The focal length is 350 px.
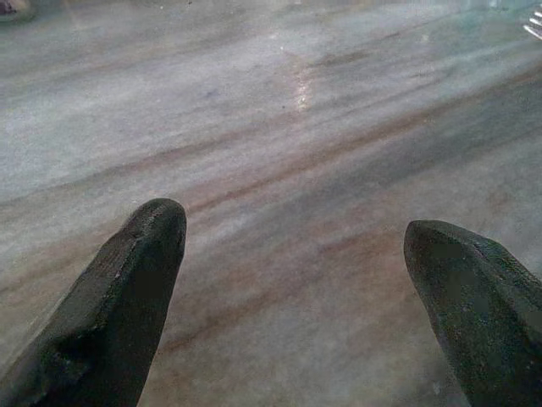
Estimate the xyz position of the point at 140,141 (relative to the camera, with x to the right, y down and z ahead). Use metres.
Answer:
(-0.061, -0.027, 0.155)

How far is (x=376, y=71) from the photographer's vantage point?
196 mm

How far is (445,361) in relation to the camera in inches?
3.57

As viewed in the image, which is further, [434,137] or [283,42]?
[283,42]

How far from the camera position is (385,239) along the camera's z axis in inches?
4.68

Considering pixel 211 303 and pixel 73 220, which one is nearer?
pixel 211 303

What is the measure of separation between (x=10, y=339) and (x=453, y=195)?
0.504ft

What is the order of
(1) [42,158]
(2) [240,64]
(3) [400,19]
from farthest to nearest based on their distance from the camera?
1. (3) [400,19]
2. (2) [240,64]
3. (1) [42,158]

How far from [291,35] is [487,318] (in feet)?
0.699

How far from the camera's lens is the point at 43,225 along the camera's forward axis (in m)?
0.123

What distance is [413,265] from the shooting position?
0.098m

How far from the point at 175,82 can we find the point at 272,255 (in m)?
0.124

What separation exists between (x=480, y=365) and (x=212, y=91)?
0.165m

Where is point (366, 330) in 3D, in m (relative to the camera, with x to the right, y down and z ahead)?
(0.027, 0.037, 0.098)

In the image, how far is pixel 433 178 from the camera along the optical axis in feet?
0.456

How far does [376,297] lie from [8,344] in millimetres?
106

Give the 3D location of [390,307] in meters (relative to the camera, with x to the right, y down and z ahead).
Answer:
(0.035, 0.032, 0.102)

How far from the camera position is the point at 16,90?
18.4cm

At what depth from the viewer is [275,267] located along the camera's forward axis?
0.112m

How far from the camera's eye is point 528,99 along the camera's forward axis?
0.580 feet

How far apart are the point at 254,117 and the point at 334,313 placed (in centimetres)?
10.3

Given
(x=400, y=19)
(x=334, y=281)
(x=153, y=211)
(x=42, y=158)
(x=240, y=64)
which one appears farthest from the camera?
(x=400, y=19)

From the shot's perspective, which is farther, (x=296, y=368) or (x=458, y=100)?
(x=458, y=100)
